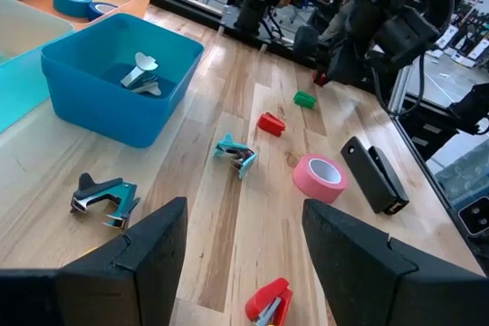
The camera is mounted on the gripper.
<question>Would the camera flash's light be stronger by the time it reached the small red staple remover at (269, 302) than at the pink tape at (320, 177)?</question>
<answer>Yes</answer>
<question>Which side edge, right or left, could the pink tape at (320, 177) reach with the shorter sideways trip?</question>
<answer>Right</answer>
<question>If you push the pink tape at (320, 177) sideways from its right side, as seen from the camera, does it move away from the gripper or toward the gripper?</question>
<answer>Toward the gripper</answer>
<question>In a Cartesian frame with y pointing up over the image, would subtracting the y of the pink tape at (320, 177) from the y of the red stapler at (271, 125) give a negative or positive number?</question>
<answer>Positive</answer>
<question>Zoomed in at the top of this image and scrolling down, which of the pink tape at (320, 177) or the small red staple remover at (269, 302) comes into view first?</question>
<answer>The pink tape</answer>
